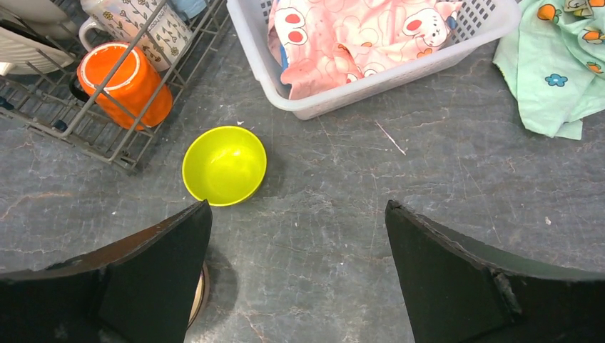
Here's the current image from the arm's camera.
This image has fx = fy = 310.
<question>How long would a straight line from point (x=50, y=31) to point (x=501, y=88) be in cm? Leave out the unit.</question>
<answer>69.4</answer>
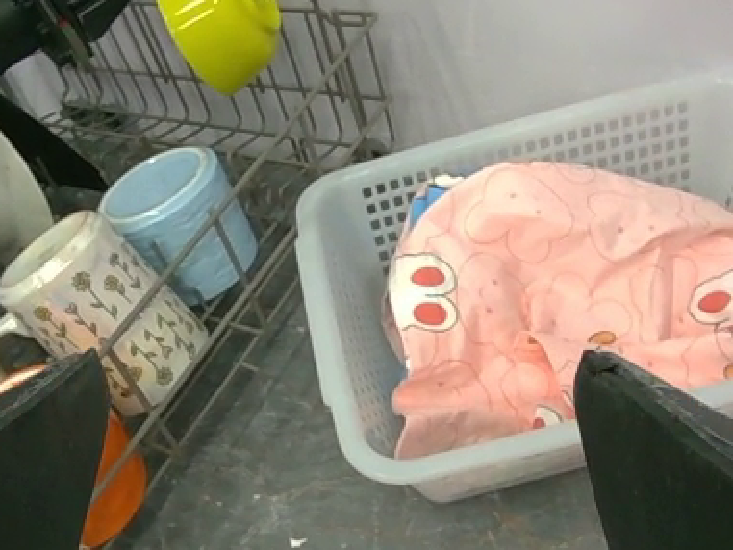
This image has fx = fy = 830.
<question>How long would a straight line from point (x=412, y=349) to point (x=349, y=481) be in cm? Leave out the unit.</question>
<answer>10.6</answer>
